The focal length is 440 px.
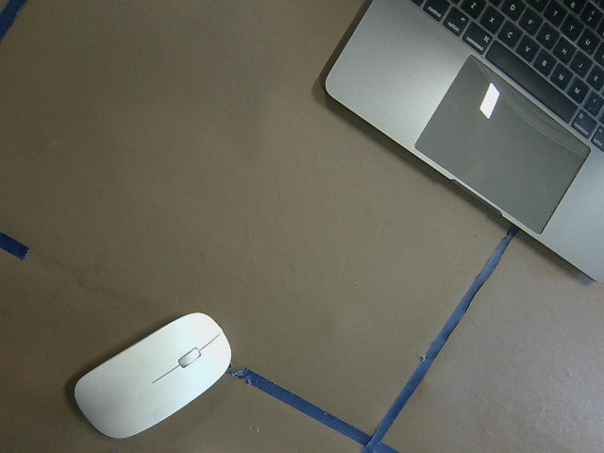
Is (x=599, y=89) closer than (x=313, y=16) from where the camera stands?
No

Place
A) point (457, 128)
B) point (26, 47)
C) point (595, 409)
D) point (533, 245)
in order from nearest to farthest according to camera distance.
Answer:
1. point (26, 47)
2. point (457, 128)
3. point (533, 245)
4. point (595, 409)

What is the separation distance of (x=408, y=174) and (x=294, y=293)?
130mm

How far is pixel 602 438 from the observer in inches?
16.17

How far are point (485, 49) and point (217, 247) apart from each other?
259mm

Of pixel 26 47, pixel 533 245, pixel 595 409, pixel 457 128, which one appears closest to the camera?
pixel 26 47

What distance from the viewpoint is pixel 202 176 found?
0.318 metres

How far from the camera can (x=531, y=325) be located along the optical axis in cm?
38.2

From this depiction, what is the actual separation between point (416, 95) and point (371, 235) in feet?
0.372

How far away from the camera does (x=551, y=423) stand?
0.398 meters

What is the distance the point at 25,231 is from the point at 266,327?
0.183m

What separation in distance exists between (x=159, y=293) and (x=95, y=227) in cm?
6.4

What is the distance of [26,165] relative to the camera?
296 millimetres

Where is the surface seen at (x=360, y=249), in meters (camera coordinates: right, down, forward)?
(0.045, 0.016, 0.346)

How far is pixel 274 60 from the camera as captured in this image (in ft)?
1.044

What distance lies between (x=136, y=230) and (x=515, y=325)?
1.052 ft

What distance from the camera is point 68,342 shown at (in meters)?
0.314

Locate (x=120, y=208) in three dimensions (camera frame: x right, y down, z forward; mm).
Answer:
(-129, -15, 310)

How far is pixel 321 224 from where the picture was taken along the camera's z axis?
0.339 meters

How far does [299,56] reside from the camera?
321 mm

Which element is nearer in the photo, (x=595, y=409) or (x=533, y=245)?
(x=533, y=245)

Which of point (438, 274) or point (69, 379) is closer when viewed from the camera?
point (69, 379)

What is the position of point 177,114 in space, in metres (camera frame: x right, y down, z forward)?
(-0.088, -0.081, 0.310)
